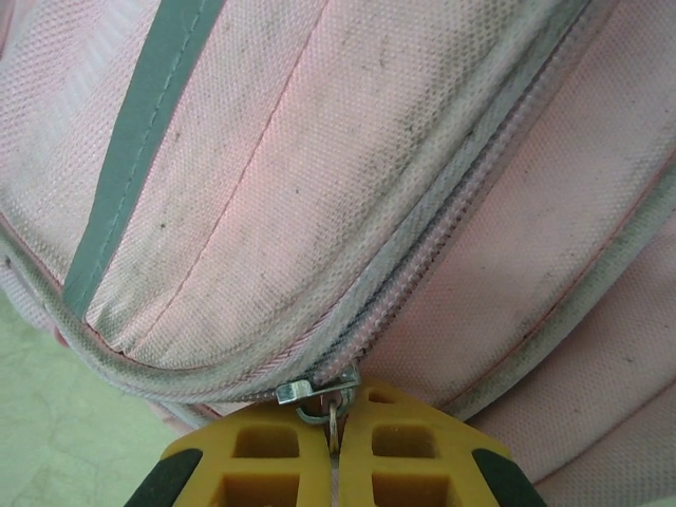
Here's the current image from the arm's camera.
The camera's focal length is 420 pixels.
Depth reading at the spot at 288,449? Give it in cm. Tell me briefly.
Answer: It's roughly 7.2 cm from the lens.
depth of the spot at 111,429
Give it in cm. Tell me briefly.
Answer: 23.0 cm, roughly.
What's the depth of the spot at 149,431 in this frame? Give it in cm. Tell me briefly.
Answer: 21.8 cm or so.
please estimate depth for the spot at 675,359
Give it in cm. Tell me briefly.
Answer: Close to 10.3 cm.
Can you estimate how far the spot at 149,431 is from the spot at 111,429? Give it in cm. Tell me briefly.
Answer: 3.0 cm
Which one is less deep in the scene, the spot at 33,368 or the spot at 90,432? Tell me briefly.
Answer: Looks like the spot at 90,432.
